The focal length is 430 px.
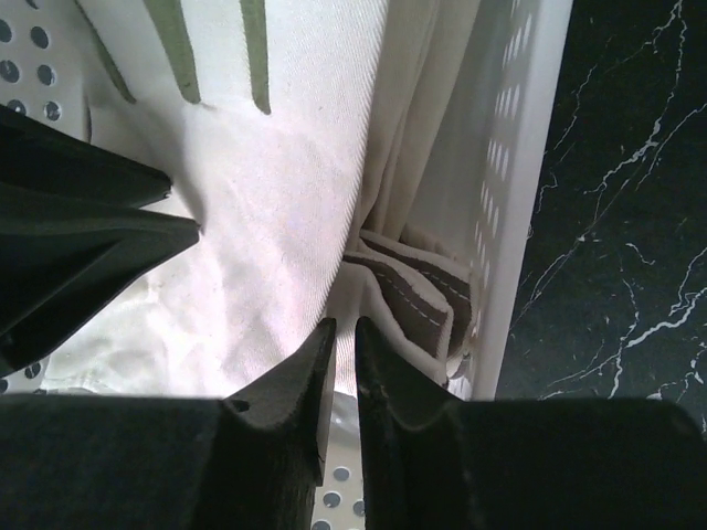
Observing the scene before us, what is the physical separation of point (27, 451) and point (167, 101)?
0.482 ft

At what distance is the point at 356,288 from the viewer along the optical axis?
135mm

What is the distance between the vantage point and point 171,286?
199 millimetres

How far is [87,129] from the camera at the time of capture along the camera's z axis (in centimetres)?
18.3

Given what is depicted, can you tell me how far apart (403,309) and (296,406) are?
0.065 meters

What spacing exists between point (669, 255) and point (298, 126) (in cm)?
15.0

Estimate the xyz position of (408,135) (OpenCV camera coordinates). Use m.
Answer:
(0.019, -0.048, 0.155)

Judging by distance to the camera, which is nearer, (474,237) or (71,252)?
(71,252)

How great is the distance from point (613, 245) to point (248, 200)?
0.143 meters

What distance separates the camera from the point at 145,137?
171mm

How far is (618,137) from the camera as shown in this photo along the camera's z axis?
0.159 metres

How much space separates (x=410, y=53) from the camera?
0.115 m

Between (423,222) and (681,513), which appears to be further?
(423,222)

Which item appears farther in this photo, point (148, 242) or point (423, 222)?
point (423, 222)

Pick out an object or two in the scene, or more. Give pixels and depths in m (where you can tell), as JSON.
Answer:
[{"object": "black marbled table", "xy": [630, 221], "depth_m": 0.167}, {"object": "storage basket", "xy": [519, 166]}]

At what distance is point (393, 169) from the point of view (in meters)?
0.156

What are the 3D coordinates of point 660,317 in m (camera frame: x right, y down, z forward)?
(0.125, 0.020, 0.176)

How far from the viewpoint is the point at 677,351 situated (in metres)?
0.178
